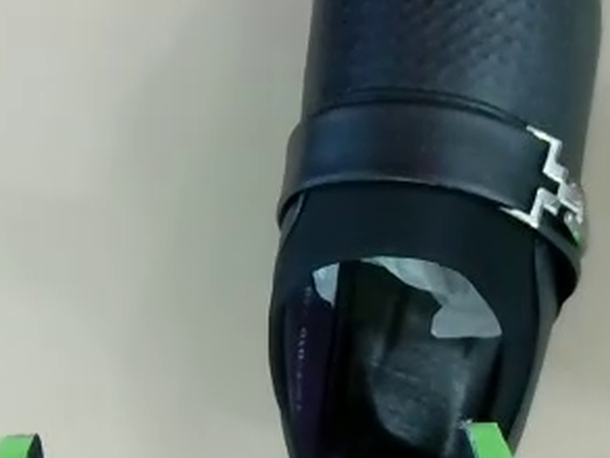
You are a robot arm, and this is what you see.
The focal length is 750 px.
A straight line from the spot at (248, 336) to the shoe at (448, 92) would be 15.4 cm long.
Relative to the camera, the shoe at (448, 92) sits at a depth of 18.2 cm.
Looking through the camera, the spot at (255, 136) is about 27.7 cm away.
